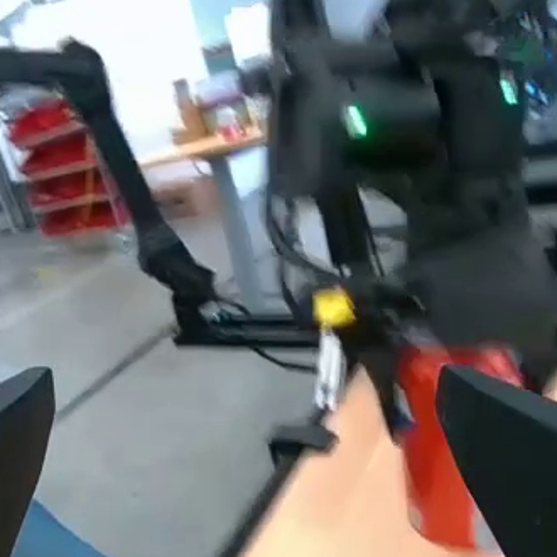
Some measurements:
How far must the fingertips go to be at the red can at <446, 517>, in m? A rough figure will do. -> 0.28 m
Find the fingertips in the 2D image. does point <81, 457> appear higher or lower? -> lower
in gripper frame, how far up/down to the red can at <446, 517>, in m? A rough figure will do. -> down by 0.18 m
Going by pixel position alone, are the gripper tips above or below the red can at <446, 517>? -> above
